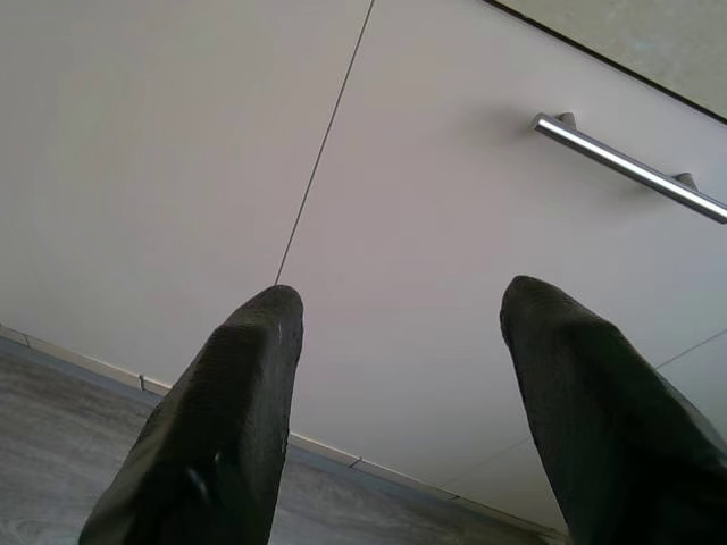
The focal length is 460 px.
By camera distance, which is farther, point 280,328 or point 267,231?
point 267,231

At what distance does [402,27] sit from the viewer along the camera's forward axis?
286mm

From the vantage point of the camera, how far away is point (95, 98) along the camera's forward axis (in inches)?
14.65

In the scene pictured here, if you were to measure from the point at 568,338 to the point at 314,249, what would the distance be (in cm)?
38.6

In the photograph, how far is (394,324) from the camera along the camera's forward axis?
50.2 centimetres

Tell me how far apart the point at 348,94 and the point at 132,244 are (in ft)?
1.047

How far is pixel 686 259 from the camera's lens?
1.154ft

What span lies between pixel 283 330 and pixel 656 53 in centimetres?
28.0

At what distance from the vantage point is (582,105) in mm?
288

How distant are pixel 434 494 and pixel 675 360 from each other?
57.1 cm

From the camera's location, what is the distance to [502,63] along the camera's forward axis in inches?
11.15

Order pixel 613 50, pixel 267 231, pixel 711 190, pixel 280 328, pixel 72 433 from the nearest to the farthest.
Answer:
pixel 280 328 < pixel 613 50 < pixel 711 190 < pixel 267 231 < pixel 72 433

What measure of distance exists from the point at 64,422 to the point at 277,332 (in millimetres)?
842

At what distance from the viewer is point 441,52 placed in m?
0.290

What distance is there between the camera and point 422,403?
611 millimetres

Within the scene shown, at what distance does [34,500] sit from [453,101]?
0.786 meters

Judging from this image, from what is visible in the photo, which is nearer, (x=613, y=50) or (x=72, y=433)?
(x=613, y=50)

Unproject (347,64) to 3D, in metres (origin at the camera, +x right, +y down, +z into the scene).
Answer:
(-0.011, -0.137, 0.312)

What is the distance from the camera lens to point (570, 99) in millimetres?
287

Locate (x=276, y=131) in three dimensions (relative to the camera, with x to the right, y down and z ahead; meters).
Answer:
(-0.069, -0.106, 0.363)

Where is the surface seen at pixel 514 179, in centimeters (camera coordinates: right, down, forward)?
(11.2, -6.4, 34.1)

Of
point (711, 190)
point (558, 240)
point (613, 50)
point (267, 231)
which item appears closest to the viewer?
point (613, 50)

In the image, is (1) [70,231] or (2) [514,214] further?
(1) [70,231]
